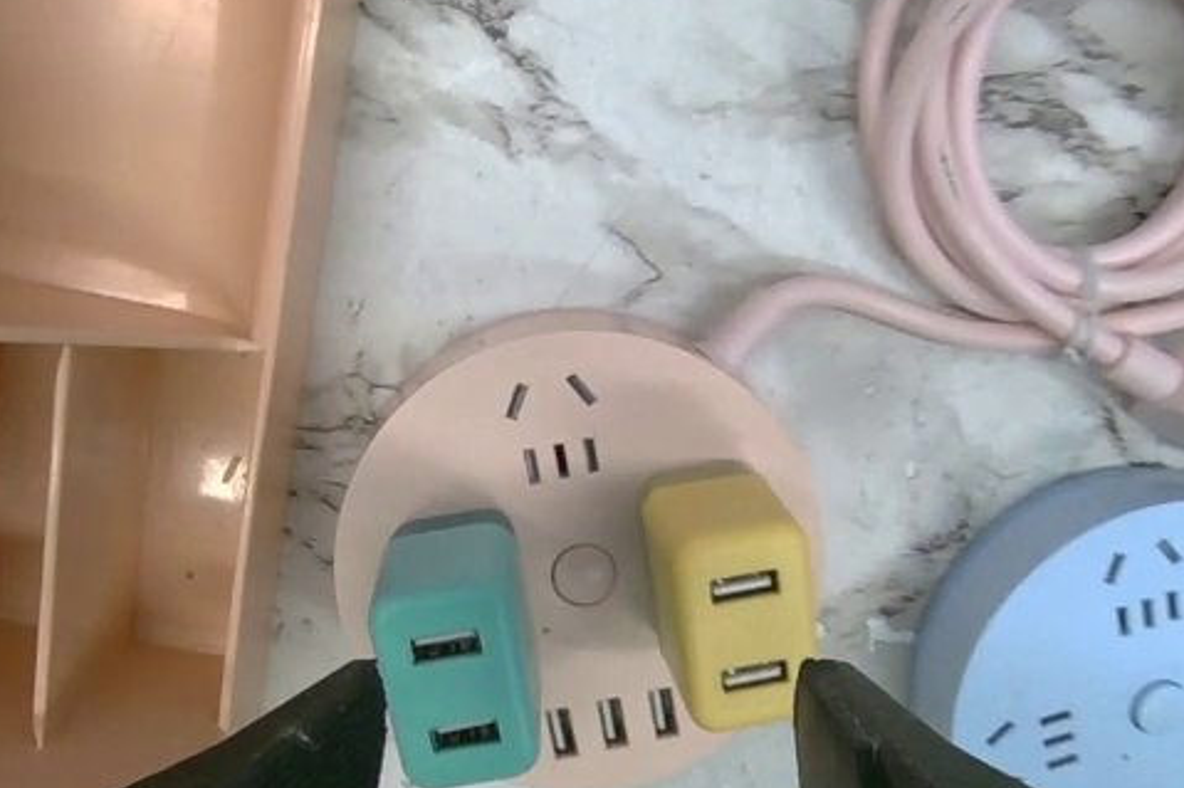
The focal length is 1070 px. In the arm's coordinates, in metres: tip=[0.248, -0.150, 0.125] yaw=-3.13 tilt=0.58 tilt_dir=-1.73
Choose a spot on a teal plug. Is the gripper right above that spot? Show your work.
Teal plug: at (446, 603)
Spot straight below the gripper: (560, 516)
Error right in the image: about -0.022 m
Error up in the image: about -0.003 m
Image right, in the arm's axes = (cos(yaw), sin(yaw)) = (cos(-3.13), sin(-3.13)) = (-1.000, -0.012)
Image up, in the arm's axes = (-sin(yaw), cos(yaw)) = (0.012, -1.000)
Move = error right * image right + error up * image up = -0.022 * (-1.000, -0.012) + (-0.003) * (0.012, -1.000) = (0.022, 0.003) m
Goal = tip + move = (0.248, -0.150) + (0.022, 0.003) = (0.270, -0.147) m
Distance to move = sqrt(0.022^2 + 0.003^2) = 0.022 m
Lined up (within 0.02 m)? 0.022 >= 0.02, so no
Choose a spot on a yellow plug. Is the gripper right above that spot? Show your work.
Yellow plug: at (730, 566)
Spot straight below the gripper: (560, 516)
Error right in the image: about 0.028 m
Error up in the image: about 0.003 m
Image right, in the arm's axes = (cos(yaw), sin(yaw)) = (cos(-3.13), sin(-3.13)) = (-1.000, -0.012)
Image up, in the arm's axes = (-sin(yaw), cos(yaw)) = (0.012, -1.000)
Move = error right * image right + error up * image up = 0.028 * (-1.000, -0.012) + 0.003 * (0.012, -1.000) = (-0.028, -0.003) m
Goal = tip + move = (0.248, -0.150) + (-0.028, -0.003) = (0.220, -0.153) m
Distance to move = sqrt((-0.028)^2 + (-0.003)^2) = 0.028 m
Lined up (within 0.02 m)? 0.028 >= 0.02, so no
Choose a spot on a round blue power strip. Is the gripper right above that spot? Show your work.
Round blue power strip: at (1138, 665)
Spot straight below the gripper: (560, 516)
Error right in the image: about 0.140 m
Error up in the image: about -0.042 m
Image right, in the arm's axes = (cos(yaw), sin(yaw)) = (cos(-3.13), sin(-3.13)) = (-1.000, -0.012)
Image up, in the arm's axes = (-sin(yaw), cos(yaw)) = (0.012, -1.000)
Move = error right * image right + error up * image up = 0.140 * (-1.000, -0.012) + (-0.042) * (0.012, -1.000) = (-0.141, 0.040) m
Goal = tip + move = (0.248, -0.150) + (-0.141, 0.040) = (0.107, -0.110) m
Distance to move = sqrt((-0.141)^2 + 0.040^2) = 0.147 m
Lined up (within 0.02 m)? 0.147 >= 0.02, so no
